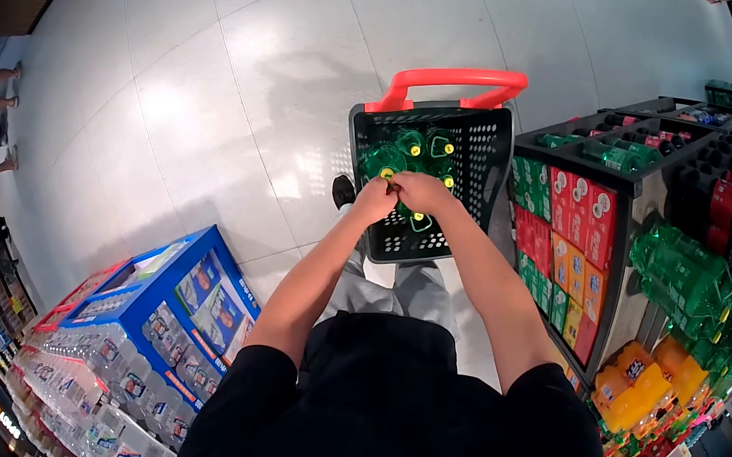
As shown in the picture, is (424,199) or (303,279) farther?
(424,199)

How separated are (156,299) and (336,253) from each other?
2.717 feet

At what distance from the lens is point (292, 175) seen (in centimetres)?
122.6

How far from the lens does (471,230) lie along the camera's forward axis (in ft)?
1.429

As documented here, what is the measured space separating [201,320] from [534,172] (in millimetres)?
1509

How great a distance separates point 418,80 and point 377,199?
22.7cm

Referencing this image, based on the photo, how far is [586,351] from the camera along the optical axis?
756mm

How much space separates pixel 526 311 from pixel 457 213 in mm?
200

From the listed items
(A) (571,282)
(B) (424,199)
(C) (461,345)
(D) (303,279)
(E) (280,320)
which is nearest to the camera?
(E) (280,320)

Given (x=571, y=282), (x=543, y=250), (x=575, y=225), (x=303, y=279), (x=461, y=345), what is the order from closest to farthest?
(x=303, y=279) → (x=461, y=345) → (x=575, y=225) → (x=571, y=282) → (x=543, y=250)

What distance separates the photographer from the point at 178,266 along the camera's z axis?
3.155 ft

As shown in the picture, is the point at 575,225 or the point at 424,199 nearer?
the point at 424,199

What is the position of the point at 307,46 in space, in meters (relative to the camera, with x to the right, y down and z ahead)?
(-0.249, -0.754, 1.004)

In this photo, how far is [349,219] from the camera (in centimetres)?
48.8

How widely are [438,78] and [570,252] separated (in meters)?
0.756

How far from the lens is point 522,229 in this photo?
1123 mm

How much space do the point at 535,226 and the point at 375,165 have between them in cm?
71.7

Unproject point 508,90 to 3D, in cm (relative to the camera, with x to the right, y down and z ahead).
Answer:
(24.7, -23.4, 40.7)

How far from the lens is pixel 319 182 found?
4.064ft

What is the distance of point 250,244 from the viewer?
1.354m

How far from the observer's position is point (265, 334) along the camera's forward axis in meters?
0.319

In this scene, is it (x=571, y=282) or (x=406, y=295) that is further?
(x=571, y=282)

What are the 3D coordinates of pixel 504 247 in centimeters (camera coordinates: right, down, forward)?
(73.1, 11.1, 139.3)
